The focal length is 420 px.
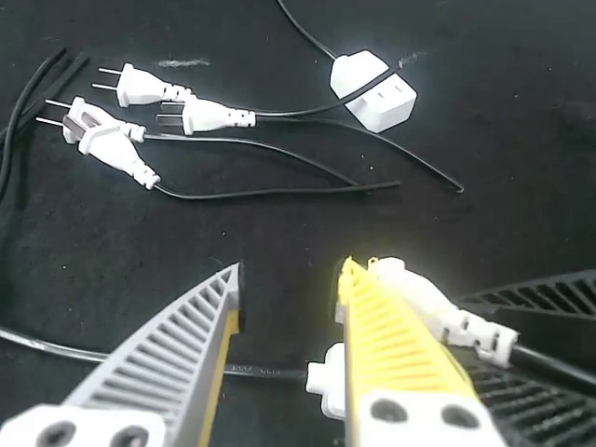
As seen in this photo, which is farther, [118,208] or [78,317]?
[118,208]

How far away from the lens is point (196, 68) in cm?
26.8

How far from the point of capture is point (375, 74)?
247mm

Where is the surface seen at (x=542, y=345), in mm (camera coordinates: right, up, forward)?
(62, -32, 104)

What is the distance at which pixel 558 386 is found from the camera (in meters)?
0.095

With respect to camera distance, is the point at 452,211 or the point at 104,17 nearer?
the point at 452,211

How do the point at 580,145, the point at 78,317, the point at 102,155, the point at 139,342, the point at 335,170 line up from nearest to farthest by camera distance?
the point at 139,342 → the point at 78,317 → the point at 102,155 → the point at 335,170 → the point at 580,145

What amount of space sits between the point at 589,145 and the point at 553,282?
209 mm

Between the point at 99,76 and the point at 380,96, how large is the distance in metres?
0.167

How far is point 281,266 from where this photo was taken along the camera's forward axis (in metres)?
0.204

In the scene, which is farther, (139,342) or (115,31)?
(115,31)

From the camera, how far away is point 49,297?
187 mm

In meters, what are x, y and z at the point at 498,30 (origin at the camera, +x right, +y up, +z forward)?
(0.156, 0.137, 0.314)

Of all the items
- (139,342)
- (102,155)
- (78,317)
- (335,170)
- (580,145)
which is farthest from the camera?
(580,145)

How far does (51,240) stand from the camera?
0.659 ft

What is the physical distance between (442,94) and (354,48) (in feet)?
0.219

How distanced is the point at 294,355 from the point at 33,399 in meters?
0.105

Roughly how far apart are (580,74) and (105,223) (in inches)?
12.78

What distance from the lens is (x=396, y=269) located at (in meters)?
0.123

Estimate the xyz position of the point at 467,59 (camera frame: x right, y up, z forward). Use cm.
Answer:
(12.5, 10.9, 29.5)

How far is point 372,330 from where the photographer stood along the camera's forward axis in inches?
3.61

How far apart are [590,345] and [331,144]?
0.171 metres

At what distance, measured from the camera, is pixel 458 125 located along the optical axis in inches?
10.34
